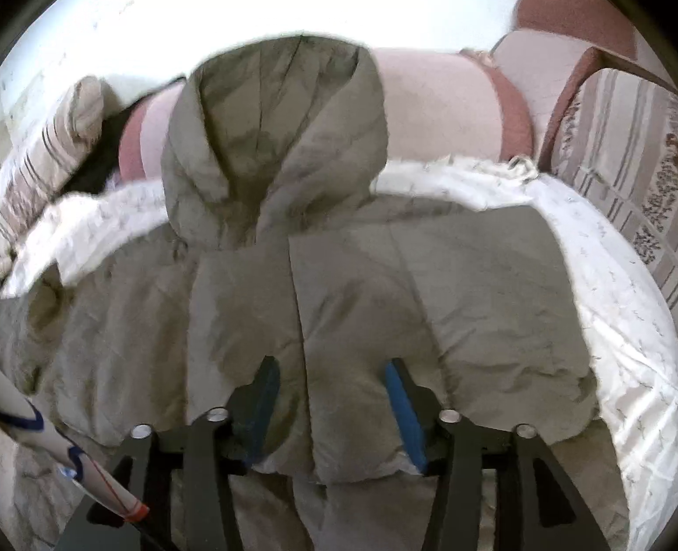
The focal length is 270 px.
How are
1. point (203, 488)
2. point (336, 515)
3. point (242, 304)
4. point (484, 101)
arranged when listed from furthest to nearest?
1. point (484, 101)
2. point (242, 304)
3. point (336, 515)
4. point (203, 488)

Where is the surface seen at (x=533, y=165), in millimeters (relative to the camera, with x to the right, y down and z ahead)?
(353, -206, 365)

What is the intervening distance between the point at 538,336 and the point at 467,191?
10.24 inches

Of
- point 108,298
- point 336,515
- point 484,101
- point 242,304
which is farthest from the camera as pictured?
point 484,101

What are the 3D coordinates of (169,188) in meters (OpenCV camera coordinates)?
(-0.195, -0.105, 0.257)

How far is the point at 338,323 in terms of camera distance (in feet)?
0.460

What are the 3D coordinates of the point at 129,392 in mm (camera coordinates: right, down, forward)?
(-148, 80, 134)

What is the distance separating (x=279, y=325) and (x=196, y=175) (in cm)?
21.5

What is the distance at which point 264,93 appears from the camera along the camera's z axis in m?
0.285

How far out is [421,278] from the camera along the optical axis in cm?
15.8

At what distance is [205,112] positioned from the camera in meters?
0.263

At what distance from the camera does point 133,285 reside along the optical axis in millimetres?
204

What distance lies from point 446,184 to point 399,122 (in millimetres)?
120

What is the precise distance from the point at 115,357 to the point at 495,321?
268 mm

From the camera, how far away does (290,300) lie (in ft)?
0.505

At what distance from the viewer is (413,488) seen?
98mm

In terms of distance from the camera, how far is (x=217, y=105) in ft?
0.869

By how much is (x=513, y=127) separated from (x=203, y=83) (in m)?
0.494

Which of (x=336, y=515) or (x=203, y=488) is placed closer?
(x=203, y=488)

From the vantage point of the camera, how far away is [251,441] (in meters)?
0.064

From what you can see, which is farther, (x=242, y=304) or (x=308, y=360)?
(x=242, y=304)

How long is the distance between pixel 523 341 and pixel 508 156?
42.0 centimetres

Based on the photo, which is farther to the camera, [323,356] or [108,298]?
[108,298]
